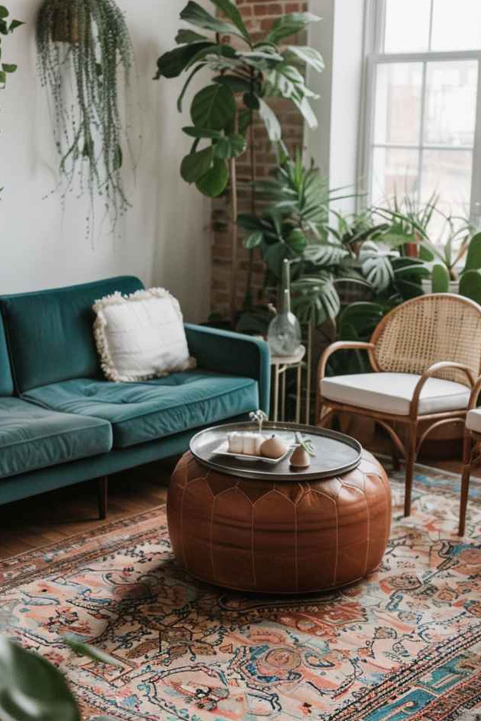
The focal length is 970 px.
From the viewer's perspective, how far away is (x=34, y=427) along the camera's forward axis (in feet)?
12.0

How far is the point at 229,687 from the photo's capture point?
274 cm

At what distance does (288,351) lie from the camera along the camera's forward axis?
4.73 meters

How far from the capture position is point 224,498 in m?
3.19

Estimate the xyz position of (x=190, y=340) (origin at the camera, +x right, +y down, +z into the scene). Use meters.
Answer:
(-0.25, -0.10, 4.81)

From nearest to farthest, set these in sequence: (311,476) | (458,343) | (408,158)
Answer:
(311,476), (458,343), (408,158)

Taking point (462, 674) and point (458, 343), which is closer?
point (462, 674)

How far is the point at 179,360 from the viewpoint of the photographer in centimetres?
467

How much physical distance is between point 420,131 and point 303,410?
5.56 feet

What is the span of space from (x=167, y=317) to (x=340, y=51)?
185cm

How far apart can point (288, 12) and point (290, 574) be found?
3.39 metres

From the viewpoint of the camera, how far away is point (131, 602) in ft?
10.6

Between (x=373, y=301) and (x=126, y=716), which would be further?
(x=373, y=301)

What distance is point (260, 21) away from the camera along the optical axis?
17.9 feet

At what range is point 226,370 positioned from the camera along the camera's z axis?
4.66 meters

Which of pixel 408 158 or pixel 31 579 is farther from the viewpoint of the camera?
pixel 408 158

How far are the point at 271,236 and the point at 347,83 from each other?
1070mm

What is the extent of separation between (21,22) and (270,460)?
2.24 meters

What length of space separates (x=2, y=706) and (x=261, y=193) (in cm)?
509

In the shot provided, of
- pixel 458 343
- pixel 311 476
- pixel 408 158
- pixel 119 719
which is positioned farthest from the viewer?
pixel 408 158

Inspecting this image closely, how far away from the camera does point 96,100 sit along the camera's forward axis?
4.79 m

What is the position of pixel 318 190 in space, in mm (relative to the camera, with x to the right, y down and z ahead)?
(415, -902, 5115)

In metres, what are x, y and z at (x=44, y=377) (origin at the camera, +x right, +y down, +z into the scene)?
(-0.87, 0.08, 4.36)
